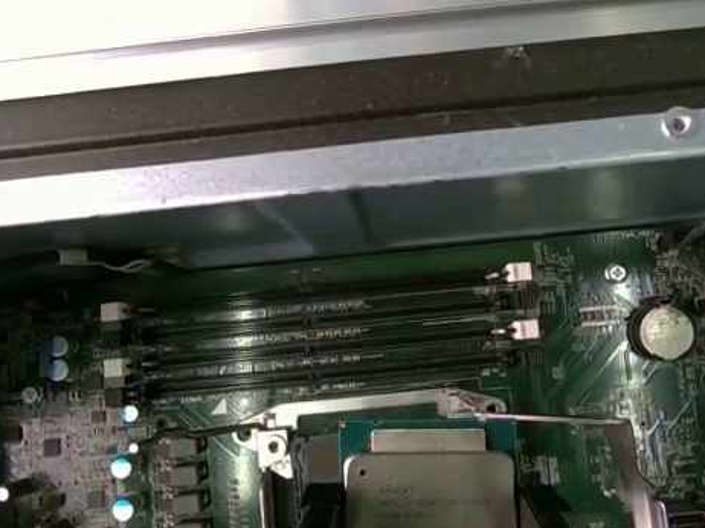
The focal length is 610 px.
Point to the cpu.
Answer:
(428, 525)

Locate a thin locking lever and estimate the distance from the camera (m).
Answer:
(557, 417), 0.222 m

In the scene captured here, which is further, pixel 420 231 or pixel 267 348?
pixel 267 348

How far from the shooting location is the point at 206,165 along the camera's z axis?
0.088 metres

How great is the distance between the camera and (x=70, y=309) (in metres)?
0.242

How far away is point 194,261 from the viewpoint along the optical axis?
0.237 m

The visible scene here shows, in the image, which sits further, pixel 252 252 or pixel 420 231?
pixel 252 252

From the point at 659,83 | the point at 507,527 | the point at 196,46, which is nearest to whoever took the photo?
the point at 659,83

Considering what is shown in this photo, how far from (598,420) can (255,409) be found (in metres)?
0.129

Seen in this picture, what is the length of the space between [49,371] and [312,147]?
0.621 feet

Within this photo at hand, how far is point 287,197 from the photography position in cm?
8.8

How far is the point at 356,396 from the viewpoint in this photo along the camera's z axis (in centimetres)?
22.9

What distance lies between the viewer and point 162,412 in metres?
0.235

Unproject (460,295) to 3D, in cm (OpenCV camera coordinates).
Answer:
(4.1, 1.2, 22.8)

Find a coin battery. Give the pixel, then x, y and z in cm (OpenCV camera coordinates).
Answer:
(661, 328), at (11.4, 2.4, 21.7)

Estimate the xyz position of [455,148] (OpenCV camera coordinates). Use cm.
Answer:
(1.5, -1.6, 8.5)

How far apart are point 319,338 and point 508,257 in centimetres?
7.9

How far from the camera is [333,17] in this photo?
0.911ft

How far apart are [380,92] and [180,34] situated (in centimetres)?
23.0

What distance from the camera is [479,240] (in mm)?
227
